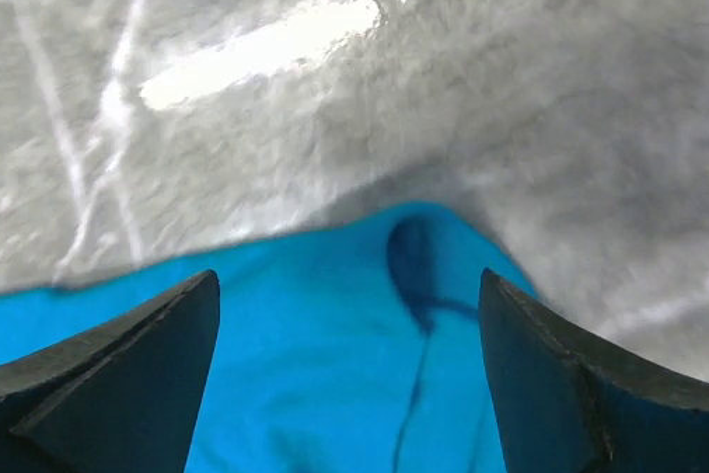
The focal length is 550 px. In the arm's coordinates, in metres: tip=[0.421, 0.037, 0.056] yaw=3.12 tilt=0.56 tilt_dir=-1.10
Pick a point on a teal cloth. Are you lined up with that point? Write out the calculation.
Teal cloth: pixel (346, 438)
Spot straight below the gripper: (382, 234)
Error right in the image ≈ -0.015 m
Error up in the image ≈ -0.092 m
Image right, in the arm's axes = (cos(yaw), sin(yaw)) = (cos(3.12), sin(3.12)) = (-1.000, 0.022)
Image up, in the arm's axes = (-sin(yaw), cos(yaw)) = (-0.022, -1.000)
Move = error right × image right + error up × image up = -0.015 × (-1.000, 0.022) + (-0.092) × (-0.022, -1.000) = (0.017, 0.092) m
New position = tip + move = (0.421, 0.037) + (0.017, 0.092) = (0.438, 0.129) m
Distance to move = √(0.017² + 0.092²) = 0.094 m
Lined up (within 0.02 m)? 0.094 ≥ 0.02, so no
